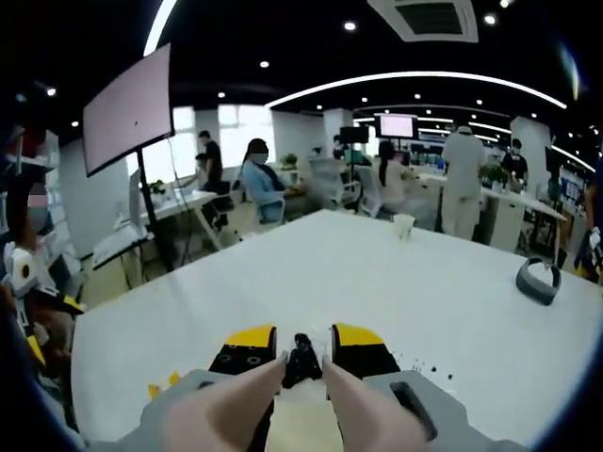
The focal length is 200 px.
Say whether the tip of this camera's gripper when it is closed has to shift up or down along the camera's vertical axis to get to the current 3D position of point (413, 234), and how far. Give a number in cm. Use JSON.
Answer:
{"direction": "up", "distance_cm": 5.3}

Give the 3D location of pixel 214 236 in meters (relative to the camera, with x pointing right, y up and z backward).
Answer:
(-0.971, -0.038, -1.985)

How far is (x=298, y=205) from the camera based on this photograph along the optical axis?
1.900 meters

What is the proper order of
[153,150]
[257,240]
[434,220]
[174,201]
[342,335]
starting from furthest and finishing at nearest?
[153,150], [434,220], [174,201], [257,240], [342,335]

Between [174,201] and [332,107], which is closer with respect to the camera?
[174,201]

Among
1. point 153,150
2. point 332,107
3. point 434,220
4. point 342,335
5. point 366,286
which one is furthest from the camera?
point 332,107

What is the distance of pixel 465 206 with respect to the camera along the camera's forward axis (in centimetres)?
156.3

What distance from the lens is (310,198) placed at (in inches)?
75.51

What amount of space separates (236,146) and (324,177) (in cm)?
324.1

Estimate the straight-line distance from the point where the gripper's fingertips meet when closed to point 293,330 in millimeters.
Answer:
238

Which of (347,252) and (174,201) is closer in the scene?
(347,252)

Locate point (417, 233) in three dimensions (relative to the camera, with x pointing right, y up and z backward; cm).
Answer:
(43.3, 0.1, -68.0)

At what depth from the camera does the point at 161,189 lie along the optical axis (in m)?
2.004

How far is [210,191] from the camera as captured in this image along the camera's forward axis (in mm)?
2262

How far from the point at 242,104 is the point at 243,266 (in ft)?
17.156

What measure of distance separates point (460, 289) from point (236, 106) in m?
5.498

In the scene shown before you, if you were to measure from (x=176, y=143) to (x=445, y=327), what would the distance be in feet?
16.072

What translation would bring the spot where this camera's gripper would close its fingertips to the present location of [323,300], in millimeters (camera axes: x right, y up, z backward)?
(28, -86, -273)

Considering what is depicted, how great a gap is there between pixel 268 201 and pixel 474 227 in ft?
7.299

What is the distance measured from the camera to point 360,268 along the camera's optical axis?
0.502 m

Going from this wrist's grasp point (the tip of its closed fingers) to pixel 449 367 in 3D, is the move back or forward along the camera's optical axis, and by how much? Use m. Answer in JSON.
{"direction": "forward", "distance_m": 0.070}

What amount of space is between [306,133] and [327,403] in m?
6.271

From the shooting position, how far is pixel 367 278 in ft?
1.515

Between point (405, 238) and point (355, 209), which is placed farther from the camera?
point (355, 209)

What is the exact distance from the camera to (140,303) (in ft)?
1.224

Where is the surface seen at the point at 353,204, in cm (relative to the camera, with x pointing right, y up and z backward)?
(58.9, 34.5, -234.7)

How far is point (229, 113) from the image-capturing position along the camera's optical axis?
407.8cm
